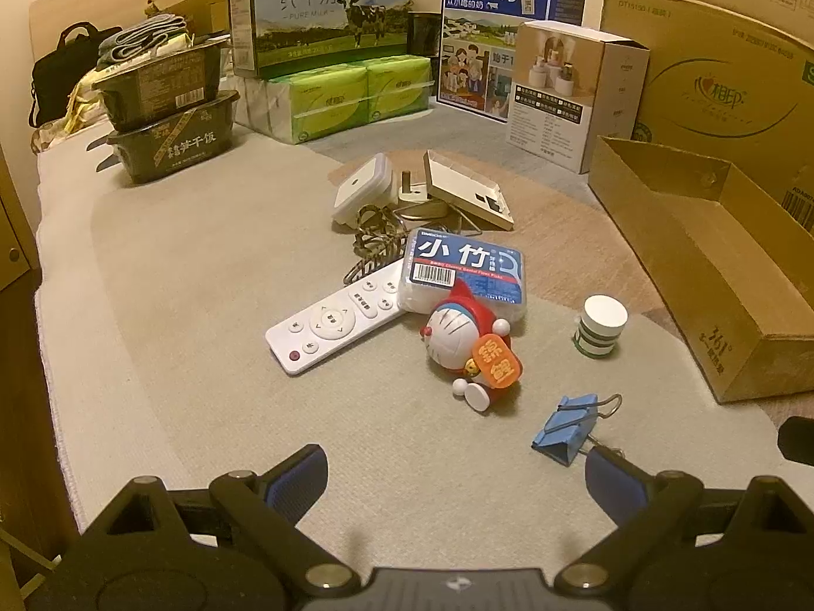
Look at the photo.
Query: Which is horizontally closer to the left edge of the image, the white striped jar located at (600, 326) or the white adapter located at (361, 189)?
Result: The white adapter
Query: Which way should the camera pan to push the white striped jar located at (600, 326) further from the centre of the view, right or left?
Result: Left
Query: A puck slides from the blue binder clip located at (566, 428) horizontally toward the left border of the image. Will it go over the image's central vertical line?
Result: Yes
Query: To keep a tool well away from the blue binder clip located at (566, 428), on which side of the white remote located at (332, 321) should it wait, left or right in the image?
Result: Left
